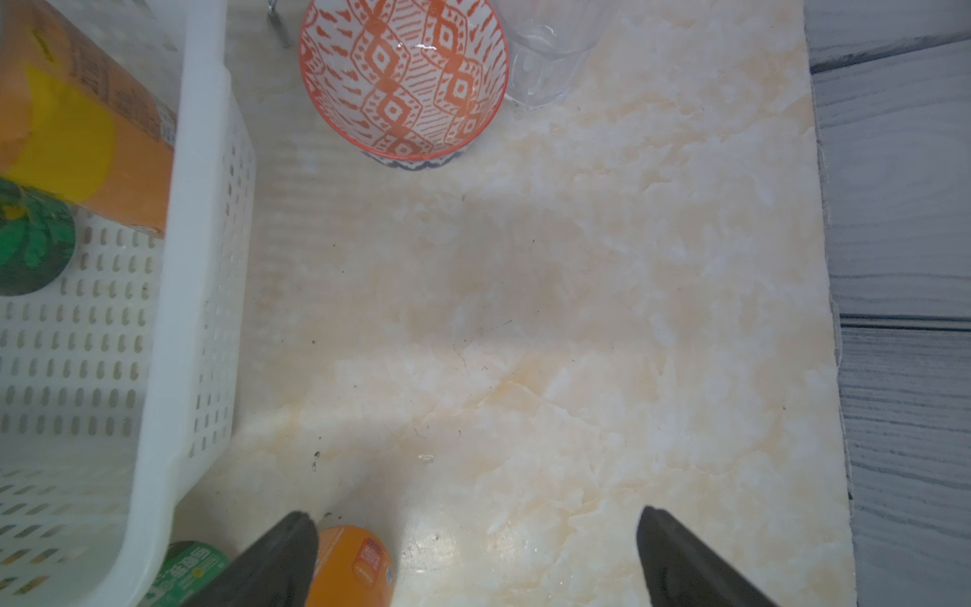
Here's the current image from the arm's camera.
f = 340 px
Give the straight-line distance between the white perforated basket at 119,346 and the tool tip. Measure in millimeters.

255 millimeters in a straight line.

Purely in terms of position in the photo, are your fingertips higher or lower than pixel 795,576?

In the photo, the fingertips appear higher than pixel 795,576.

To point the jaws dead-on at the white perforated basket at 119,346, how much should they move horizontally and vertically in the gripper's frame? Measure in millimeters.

Go 226 millimeters to the left and 20 millimeters down.

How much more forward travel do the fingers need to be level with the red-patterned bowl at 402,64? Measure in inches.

Approximately 8.5 inches.

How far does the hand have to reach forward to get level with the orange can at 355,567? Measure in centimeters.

Around 4.4 centimeters forward.

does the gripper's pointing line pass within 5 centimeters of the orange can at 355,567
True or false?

false

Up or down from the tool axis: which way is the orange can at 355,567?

In the end effector's frame, the vertical direction toward the orange can at 355,567 is down.

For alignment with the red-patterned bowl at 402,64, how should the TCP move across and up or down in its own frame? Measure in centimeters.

The in-plane displacement from the gripper axis to the red-patterned bowl at 402,64 amounts to 5.4 centimeters to the left and 12.9 centimeters up.

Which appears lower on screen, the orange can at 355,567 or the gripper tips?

In the shot, the orange can at 355,567 appears lower than the gripper tips.

